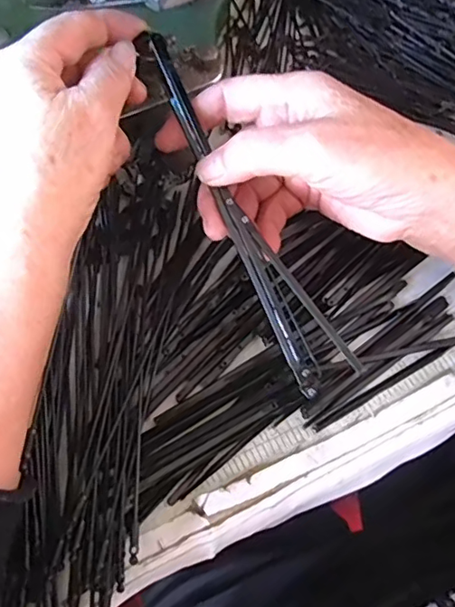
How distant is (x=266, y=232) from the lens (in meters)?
0.274

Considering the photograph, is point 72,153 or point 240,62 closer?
point 72,153

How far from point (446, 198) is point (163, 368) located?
149mm

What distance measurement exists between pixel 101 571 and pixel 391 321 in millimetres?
182

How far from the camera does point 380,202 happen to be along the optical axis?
0.237 m

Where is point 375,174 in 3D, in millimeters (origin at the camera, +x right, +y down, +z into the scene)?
(60, -53, 229)

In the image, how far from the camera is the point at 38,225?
19.7 centimetres

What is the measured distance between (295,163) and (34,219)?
10.8 cm

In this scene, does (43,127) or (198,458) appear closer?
(43,127)

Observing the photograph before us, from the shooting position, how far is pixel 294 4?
0.361 meters

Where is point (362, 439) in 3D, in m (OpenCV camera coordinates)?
(0.064, 0.065, 0.266)

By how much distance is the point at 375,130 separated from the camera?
0.752 feet

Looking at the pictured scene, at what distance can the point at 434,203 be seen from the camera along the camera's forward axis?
0.236 m

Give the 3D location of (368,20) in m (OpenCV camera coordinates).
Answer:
(0.089, -0.179, 0.354)

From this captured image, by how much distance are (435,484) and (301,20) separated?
0.346m

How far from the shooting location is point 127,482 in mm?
247

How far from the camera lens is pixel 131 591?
239mm

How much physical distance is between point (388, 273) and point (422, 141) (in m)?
0.085

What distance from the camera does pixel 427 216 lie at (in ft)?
0.799

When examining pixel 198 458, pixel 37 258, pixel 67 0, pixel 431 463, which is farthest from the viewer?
pixel 431 463

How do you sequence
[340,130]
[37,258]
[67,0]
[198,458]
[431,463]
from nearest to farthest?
[37,258]
[340,130]
[198,458]
[67,0]
[431,463]

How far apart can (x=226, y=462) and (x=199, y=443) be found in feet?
0.051

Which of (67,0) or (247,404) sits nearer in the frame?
(247,404)
